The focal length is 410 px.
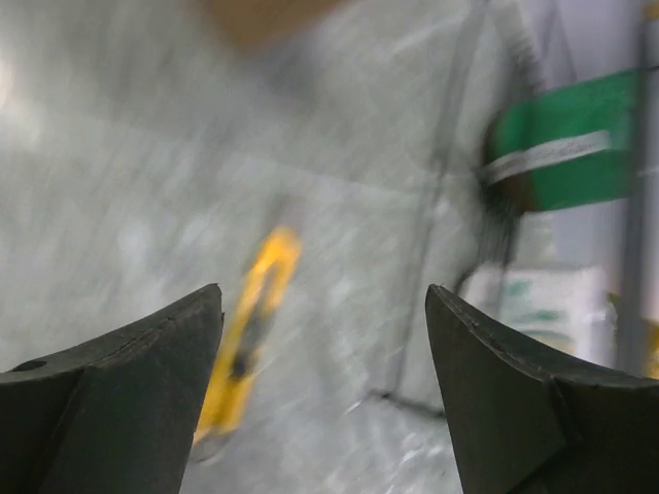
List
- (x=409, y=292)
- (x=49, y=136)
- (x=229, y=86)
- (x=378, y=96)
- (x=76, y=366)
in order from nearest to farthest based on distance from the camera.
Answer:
(x=76, y=366) → (x=49, y=136) → (x=229, y=86) → (x=378, y=96) → (x=409, y=292)

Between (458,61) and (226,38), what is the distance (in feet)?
0.839

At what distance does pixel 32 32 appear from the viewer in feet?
0.544

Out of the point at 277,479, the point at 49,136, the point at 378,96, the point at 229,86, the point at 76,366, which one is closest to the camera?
the point at 76,366

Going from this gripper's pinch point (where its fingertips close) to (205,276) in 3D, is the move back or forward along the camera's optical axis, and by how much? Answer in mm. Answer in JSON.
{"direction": "forward", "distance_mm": 68}

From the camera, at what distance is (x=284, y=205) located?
0.253 m

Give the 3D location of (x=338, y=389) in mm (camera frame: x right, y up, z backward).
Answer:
(1, -102, -284)

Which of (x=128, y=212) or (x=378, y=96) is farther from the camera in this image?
(x=378, y=96)

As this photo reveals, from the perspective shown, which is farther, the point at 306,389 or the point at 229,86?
the point at 306,389

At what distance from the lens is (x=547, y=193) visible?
0.387 metres

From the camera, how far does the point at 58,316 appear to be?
17.2 centimetres

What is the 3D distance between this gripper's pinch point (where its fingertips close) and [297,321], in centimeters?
11.7

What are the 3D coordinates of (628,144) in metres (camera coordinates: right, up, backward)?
(0.236, 0.081, -0.324)

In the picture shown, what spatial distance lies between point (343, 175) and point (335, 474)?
211 mm

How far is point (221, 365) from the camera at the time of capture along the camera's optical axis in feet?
0.721

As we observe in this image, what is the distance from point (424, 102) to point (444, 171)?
0.212 feet

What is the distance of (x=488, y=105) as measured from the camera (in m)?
0.434

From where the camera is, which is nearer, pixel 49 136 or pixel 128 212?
pixel 49 136

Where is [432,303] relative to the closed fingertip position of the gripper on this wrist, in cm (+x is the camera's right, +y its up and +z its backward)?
(3.9, -0.2, 0.9)

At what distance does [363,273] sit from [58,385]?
248 mm

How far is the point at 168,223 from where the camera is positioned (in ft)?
0.669

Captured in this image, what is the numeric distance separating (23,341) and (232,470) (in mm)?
130

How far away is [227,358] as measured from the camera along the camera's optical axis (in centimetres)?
22.2

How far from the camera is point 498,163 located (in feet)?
1.297

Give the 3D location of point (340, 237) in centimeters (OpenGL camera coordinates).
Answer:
(0.2, 0.5, -28.5)

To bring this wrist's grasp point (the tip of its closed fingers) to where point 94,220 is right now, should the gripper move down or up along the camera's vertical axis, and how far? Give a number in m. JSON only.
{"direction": "up", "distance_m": 0.029}
